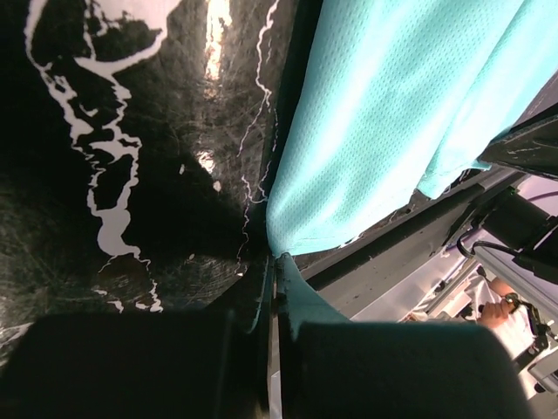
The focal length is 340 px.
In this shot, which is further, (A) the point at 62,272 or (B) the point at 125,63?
(A) the point at 62,272

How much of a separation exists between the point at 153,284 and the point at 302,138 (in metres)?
0.069

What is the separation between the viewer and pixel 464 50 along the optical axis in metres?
0.118

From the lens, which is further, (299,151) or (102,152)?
(299,151)

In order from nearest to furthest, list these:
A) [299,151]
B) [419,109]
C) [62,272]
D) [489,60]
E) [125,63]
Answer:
1. [125,63]
2. [62,272]
3. [299,151]
4. [419,109]
5. [489,60]

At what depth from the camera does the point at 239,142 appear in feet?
0.315

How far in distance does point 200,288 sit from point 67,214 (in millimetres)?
68

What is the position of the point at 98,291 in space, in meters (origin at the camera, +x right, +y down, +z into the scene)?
(-0.054, 0.023, 0.099)

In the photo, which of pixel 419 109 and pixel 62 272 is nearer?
pixel 62 272

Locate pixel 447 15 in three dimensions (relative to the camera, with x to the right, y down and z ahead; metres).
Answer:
(0.053, -0.062, 0.106)

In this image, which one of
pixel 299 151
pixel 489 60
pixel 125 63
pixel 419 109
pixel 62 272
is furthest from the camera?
pixel 489 60

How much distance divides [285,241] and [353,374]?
10.9 centimetres

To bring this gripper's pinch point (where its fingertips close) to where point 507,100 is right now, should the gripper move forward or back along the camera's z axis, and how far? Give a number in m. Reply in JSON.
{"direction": "forward", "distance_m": 0.047}

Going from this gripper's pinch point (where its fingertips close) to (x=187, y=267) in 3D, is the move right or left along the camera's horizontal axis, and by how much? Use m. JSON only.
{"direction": "left", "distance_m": 0.031}

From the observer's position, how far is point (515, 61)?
0.548ft

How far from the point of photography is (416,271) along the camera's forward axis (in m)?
0.451

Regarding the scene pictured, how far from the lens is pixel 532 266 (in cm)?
41.5

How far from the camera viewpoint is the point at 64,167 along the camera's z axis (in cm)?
6.9

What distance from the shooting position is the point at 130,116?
7.1 cm

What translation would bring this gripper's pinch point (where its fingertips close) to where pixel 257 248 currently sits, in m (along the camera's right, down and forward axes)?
(-0.008, -0.004, -0.005)

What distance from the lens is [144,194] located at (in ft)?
0.285

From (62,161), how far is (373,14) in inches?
3.20

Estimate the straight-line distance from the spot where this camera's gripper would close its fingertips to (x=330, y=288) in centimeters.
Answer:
11.5

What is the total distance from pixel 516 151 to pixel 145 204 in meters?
0.267

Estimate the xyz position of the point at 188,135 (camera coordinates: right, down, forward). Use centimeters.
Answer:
(-2.3, -1.9, 8.4)

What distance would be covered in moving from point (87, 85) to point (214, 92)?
27mm

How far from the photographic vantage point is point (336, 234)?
15.9 cm
